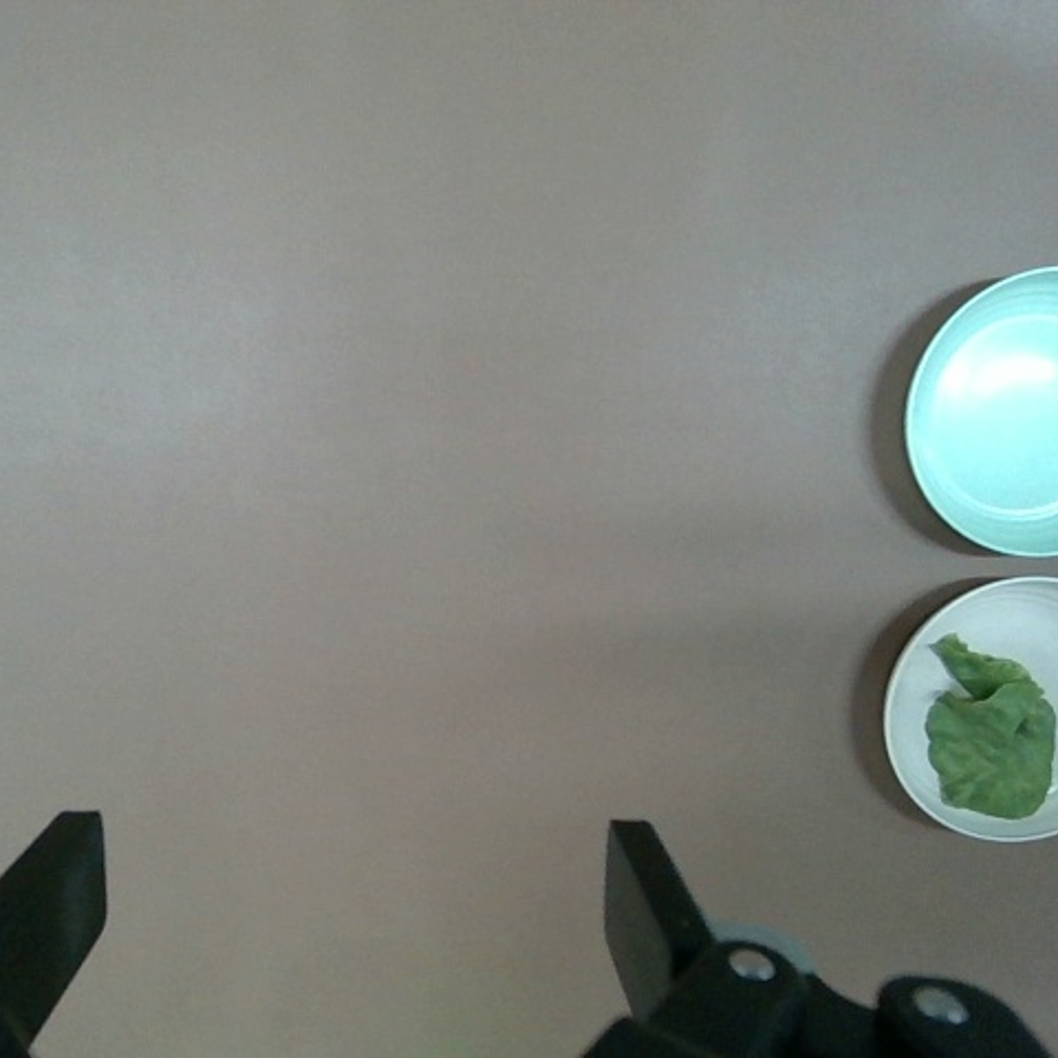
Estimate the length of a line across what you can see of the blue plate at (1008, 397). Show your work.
True size ≈ 18.7 cm
Edges: (1007, 281), (1007, 552)
Size in pixels = 552 − 281 = 271 px
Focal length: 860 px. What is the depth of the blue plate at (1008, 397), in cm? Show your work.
Depth = focal length × true size ÷ size in pixels = 860 × 18.7 ÷ 271 = 59.3 cm
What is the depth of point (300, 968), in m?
0.662
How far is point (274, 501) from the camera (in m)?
0.618
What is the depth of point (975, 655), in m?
0.619
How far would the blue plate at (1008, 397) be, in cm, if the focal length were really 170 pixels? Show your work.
Depth = focal length × true size ÷ size in pixels = 170 × 18.7 ÷ 271 = 11.7 cm
